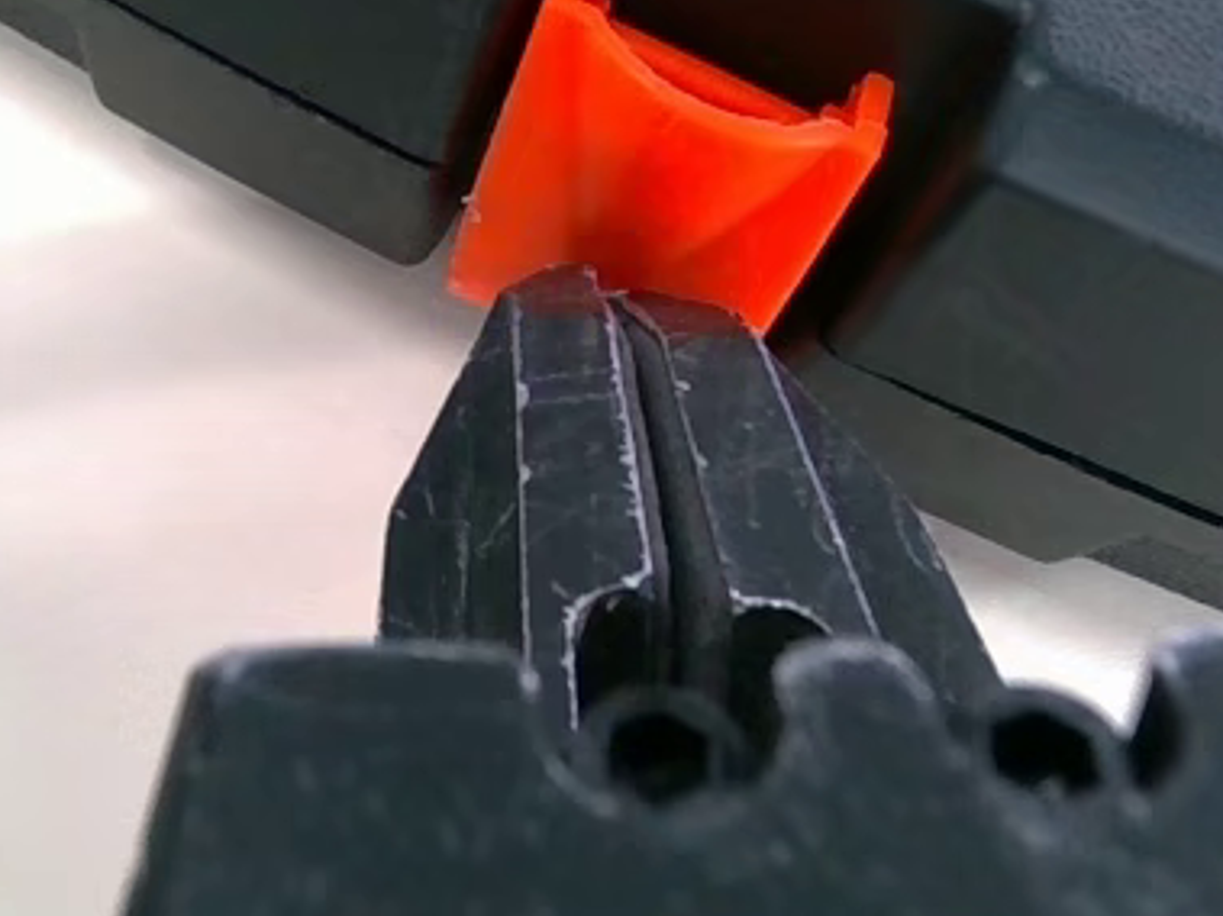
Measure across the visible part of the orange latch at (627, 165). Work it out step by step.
Real size ≈ 2.6 cm
Opposite edges: (502, 106), (817, 255)
Apparent size = √((817 − 502)² + (255 − 106)²) = 348 px
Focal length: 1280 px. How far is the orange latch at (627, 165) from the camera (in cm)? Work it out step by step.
Distance = focal length × real size ÷ apparent size = 1280 × 2.6 ÷ 348 = 9.6 cm
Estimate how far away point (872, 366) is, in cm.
10.7
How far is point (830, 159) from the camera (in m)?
0.09
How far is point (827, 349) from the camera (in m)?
0.11
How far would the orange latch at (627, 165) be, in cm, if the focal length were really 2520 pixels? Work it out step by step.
Distance = focal length × real size ÷ apparent size = 2520 × 2.6 ÷ 348 = 18.8 cm
